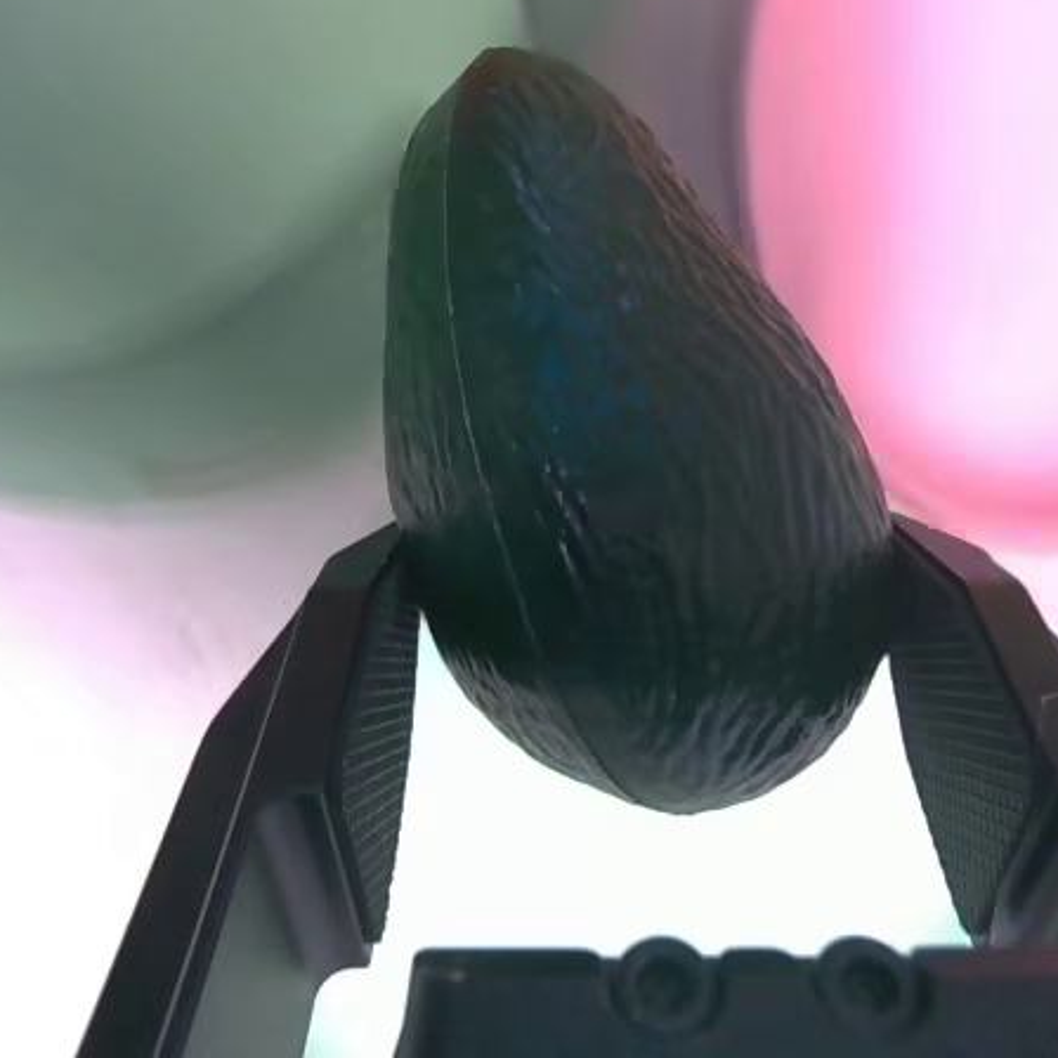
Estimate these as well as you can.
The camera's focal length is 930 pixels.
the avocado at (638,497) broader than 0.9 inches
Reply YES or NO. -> YES
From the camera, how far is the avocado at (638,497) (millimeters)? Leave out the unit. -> 99
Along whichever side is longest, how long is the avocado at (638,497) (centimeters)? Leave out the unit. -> 9.0
